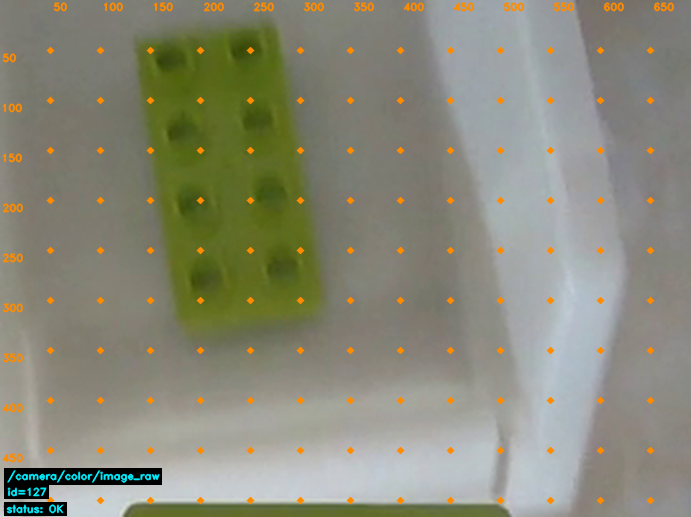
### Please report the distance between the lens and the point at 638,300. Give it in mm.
~242 mm

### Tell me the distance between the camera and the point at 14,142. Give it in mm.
~234 mm

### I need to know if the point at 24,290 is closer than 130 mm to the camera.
no

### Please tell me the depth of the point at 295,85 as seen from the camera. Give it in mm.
~244 mm

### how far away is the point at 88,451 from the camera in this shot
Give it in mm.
~222 mm

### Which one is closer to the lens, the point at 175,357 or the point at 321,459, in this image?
the point at 321,459

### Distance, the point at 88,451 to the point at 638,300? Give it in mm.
~133 mm

